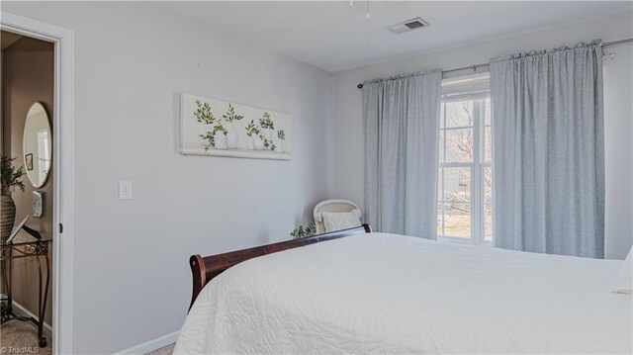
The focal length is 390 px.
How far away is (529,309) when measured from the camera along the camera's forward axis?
48.5 inches

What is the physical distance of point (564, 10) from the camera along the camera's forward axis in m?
2.70

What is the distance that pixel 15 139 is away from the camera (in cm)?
344

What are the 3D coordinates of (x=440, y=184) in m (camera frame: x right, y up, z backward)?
(1.16, -0.06, -3.65)

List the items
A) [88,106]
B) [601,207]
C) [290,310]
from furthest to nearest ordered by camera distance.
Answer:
[601,207] > [88,106] > [290,310]

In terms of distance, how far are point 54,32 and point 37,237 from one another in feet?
5.16

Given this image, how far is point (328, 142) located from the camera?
14.0 ft

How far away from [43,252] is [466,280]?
9.07 feet

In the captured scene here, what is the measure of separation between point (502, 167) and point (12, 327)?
4069 millimetres

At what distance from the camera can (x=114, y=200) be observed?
2.42 metres

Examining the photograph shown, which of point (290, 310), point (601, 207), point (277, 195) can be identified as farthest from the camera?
point (277, 195)

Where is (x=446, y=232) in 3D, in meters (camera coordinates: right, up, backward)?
(1.20, -0.51, -3.61)

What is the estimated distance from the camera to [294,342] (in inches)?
54.7

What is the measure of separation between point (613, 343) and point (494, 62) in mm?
2711

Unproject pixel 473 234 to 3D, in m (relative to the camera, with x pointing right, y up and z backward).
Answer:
(1.38, -0.50, -3.43)

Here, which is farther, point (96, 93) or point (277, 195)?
point (277, 195)

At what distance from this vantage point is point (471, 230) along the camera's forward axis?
3447mm

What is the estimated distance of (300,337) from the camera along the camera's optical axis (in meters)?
1.37

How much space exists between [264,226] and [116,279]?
1.29m

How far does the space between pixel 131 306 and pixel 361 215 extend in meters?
2.29

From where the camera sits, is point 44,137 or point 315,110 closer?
point 44,137

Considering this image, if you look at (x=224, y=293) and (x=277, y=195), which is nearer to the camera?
(x=224, y=293)

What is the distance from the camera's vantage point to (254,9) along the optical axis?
2.68m
